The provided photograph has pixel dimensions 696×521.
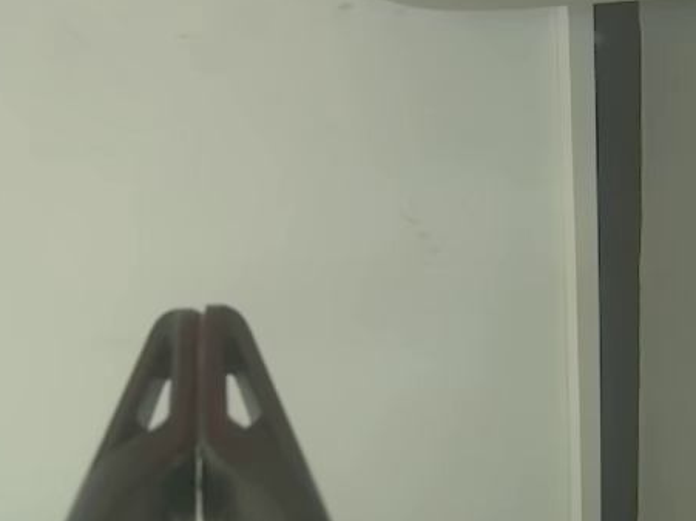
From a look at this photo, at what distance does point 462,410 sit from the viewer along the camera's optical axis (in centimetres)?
71.8

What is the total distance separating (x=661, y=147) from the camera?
66.7 cm

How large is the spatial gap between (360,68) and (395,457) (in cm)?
34.7

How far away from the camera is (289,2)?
0.57m

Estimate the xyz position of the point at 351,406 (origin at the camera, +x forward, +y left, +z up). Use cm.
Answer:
(67.8, -0.2, -12.8)

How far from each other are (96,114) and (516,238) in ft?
1.22

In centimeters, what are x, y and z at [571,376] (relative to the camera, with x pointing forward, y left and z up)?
(74.8, -20.6, -10.9)

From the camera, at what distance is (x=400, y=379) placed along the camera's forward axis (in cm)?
68.8

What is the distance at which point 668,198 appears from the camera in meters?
0.67

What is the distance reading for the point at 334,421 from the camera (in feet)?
2.22

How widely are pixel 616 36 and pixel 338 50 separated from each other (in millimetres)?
240

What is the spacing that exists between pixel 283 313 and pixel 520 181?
0.23 meters

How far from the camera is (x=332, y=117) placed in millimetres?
603

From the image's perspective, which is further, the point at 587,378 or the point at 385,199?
the point at 587,378

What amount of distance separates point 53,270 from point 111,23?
19.2 cm

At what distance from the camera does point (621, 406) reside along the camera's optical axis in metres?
0.77

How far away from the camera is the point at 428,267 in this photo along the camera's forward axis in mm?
668

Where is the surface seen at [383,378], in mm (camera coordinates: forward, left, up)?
(681, -30, -104)

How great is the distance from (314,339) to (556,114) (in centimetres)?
27.8
